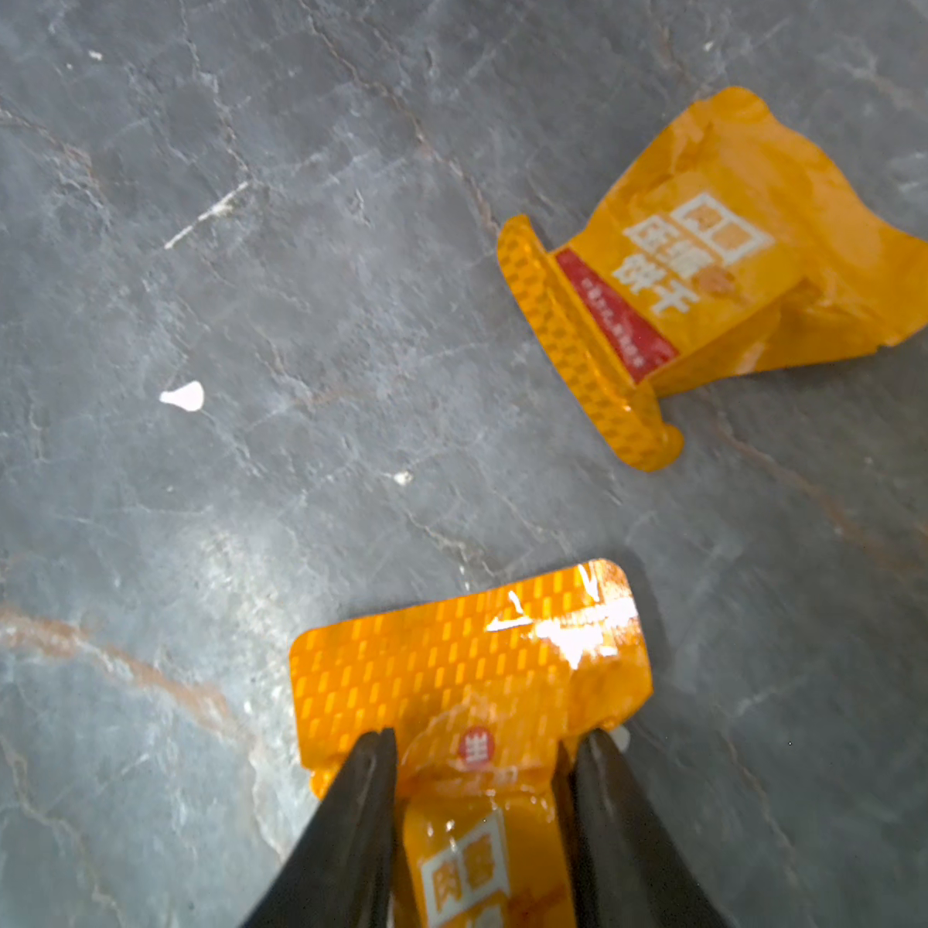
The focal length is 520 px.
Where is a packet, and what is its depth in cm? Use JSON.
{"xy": [732, 265], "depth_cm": 10.1}
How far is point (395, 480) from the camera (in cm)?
11.5
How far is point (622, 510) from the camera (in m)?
0.111
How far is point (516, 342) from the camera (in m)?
0.118
